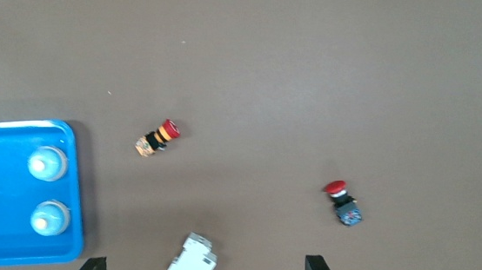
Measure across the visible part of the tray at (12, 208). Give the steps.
True size: about 26.3 cm
Opposite edges: (8, 121), (16, 264)
Size in the image = sqrt((16 - 8)^2 + (264 - 121)^2) = 143 px
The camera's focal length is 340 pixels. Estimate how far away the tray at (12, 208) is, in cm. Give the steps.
Depth = focal length * true size / size in the image = 340 * 26.3 / 143 = 62.5 cm
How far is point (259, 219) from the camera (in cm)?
63.2
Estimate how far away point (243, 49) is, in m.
0.618
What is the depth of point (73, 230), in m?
0.610
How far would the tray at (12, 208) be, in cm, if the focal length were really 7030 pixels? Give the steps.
Depth = focal length * true size / size in the image = 7030 * 26.3 / 143 = 1292.9 cm
